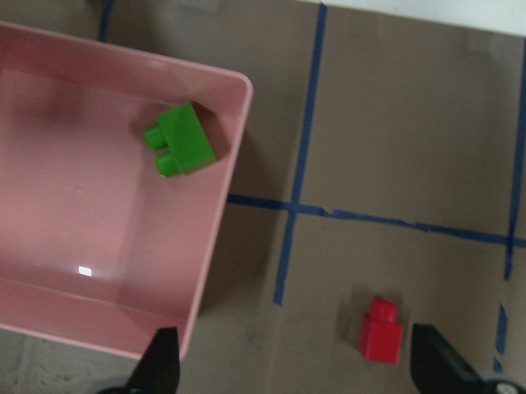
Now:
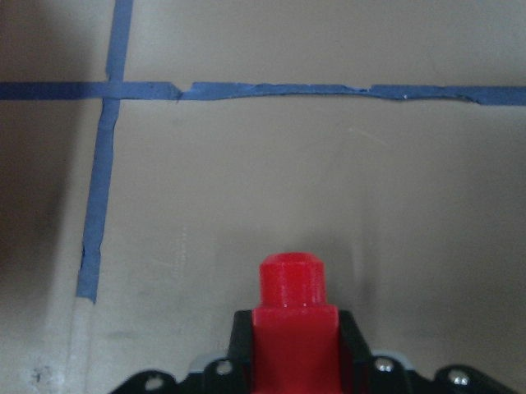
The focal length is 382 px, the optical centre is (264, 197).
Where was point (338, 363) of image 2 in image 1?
on the gripper
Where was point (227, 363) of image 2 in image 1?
on the gripper
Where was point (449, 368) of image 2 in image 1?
on the gripper
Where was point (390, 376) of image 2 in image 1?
on the gripper
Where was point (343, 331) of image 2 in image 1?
on the gripper
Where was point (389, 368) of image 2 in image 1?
on the gripper
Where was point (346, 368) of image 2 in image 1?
on the gripper
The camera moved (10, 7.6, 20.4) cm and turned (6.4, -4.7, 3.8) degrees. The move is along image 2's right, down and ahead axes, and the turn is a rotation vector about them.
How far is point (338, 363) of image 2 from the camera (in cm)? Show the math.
Same point in image 1: it moves with the camera, so can't triangulate
Depth by eye ≈ 13.3 cm
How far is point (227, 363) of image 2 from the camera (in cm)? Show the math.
Same point in image 1: it moves with the camera, so can't triangulate
Depth by eye ≈ 11.4 cm
